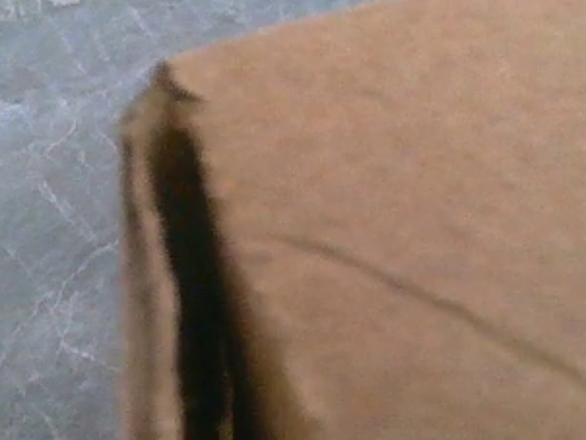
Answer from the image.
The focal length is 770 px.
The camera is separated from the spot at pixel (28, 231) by 19 centimeters.
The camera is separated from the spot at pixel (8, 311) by 18 centimeters.
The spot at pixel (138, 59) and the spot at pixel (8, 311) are 9 centimeters apart.
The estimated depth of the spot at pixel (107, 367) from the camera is 19 centimeters.
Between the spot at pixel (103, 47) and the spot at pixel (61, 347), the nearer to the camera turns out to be the spot at pixel (61, 347).
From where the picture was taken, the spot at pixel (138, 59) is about 23 centimeters away.
